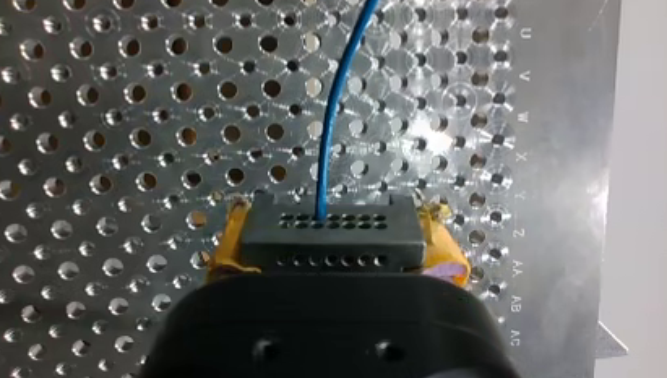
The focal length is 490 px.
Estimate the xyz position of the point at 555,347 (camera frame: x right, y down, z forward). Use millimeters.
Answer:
(133, 95, 291)

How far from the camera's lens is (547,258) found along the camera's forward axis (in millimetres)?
279

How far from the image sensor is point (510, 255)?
276 mm

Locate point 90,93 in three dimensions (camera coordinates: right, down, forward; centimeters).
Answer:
(-11.5, -4.5, 23.3)

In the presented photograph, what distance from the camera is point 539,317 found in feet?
0.938

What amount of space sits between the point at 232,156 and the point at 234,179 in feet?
0.039

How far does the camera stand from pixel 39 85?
228 mm

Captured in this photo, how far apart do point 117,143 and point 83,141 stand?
1.5 cm

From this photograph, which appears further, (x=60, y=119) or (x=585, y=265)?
(x=585, y=265)

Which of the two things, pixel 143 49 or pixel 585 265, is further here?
pixel 585 265

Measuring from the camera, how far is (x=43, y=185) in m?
0.237

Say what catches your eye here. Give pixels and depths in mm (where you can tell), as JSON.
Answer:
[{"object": "perforated table", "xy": [111, 114], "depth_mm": 234}, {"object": "black connector", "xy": [330, 240]}, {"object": "blue cable", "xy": [333, 106]}]

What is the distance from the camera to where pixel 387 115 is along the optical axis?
25.2cm

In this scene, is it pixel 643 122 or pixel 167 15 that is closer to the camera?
pixel 167 15

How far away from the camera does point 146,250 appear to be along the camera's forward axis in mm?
250

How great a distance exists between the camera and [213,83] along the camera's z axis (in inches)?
9.32

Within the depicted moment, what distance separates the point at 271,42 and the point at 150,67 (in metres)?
0.058

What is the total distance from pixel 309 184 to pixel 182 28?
9.5 cm
